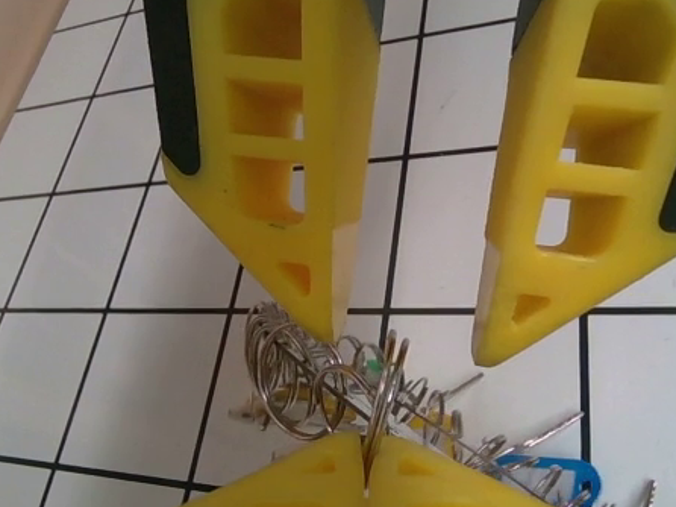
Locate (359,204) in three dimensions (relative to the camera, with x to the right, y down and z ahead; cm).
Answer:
(0.4, -0.9, 11.4)

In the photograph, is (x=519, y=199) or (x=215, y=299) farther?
(x=215, y=299)

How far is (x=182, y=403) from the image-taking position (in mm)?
349

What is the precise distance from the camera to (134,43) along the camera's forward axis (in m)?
0.542

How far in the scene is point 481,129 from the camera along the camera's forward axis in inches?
13.80

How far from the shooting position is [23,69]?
0.600 m

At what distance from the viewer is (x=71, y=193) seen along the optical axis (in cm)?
47.9

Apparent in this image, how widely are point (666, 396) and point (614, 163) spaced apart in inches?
8.21

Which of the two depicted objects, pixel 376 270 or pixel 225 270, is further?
pixel 225 270

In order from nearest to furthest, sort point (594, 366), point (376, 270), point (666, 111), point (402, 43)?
point (666, 111)
point (594, 366)
point (376, 270)
point (402, 43)

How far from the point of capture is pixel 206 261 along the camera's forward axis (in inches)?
15.35

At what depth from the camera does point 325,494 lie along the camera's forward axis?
0.240 feet

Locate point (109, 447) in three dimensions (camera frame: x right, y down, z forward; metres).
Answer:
(-0.134, 0.113, 0.356)

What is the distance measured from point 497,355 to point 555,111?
0.038 metres

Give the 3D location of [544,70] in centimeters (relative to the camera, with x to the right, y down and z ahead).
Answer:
(2.6, -2.3, 7.3)

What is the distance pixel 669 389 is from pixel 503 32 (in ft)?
0.778

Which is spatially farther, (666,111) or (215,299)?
(215,299)

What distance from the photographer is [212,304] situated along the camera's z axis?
0.372 metres

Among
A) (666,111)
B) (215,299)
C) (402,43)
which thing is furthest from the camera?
(402,43)

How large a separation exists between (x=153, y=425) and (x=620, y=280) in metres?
0.319

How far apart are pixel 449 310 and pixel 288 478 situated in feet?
0.787

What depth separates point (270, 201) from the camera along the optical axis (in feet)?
0.311

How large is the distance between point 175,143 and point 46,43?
625 mm
